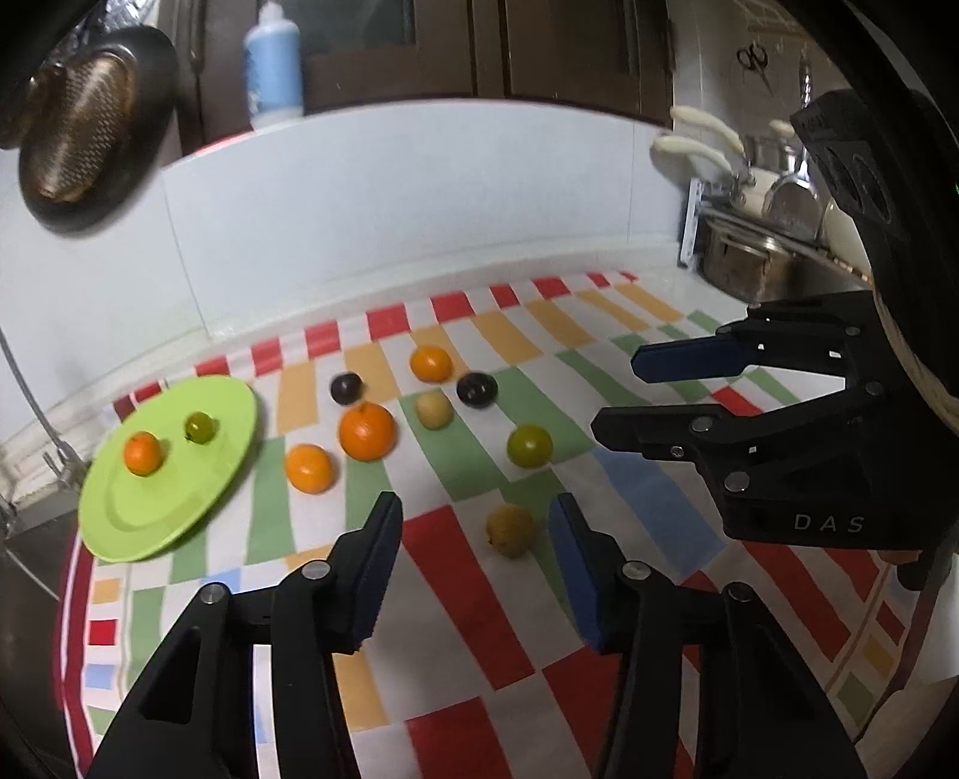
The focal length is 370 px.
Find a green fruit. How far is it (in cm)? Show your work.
Location: (527, 444)
Edges: (507, 446), (552, 446)
Size in pixels = 552 - 507 = 45 px
Actual size ~ 2.9 cm
Distance = focal length * actual size / size in pixels = 370 * 2.9 / 45 = 23.8 cm
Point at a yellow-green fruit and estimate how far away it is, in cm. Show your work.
Location: (510, 525)
Edges: (493, 547), (529, 511)
Size in pixels = sqrt((529 - 493)**2 + (547 - 511)**2) = 51 px
Actual size ~ 2.6 cm
Distance = focal length * actual size / size in pixels = 370 * 2.6 / 51 = 18.9 cm
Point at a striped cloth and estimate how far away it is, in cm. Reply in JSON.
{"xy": [474, 677], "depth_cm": 13.6}
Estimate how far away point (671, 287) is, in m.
0.46
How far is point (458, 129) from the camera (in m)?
0.31
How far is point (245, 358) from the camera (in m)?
0.34
